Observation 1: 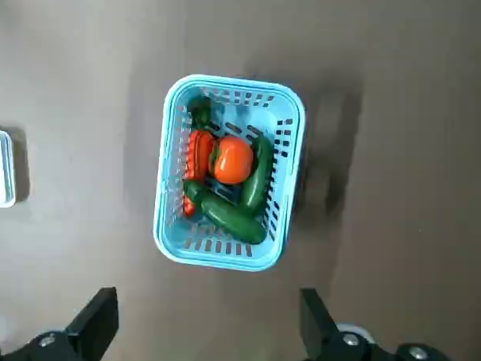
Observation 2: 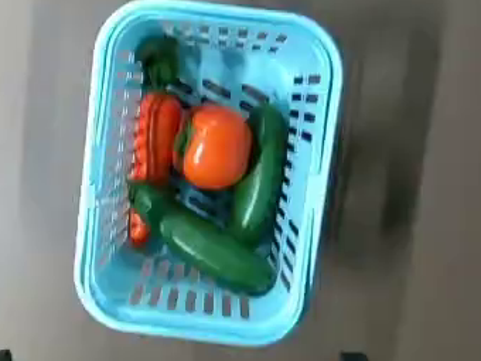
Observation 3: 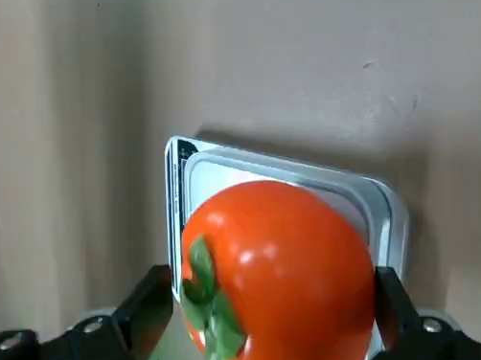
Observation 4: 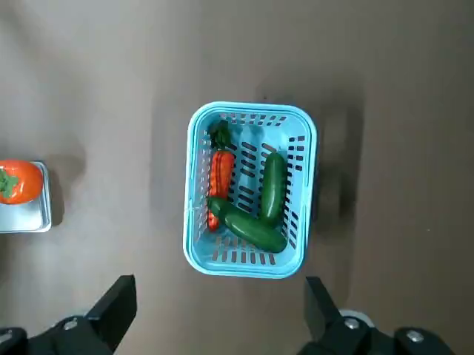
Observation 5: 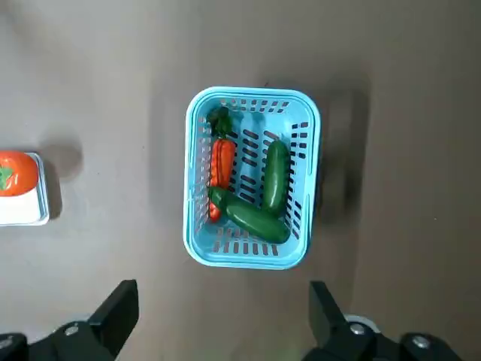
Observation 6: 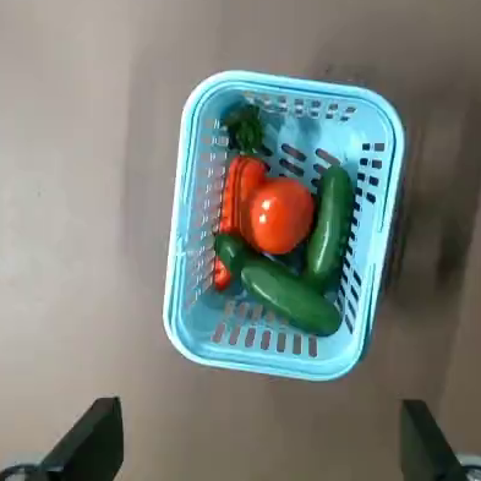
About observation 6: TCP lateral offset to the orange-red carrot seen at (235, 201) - 6 cm left
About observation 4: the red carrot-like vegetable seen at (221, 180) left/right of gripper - left
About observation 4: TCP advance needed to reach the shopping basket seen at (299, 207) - 32 cm
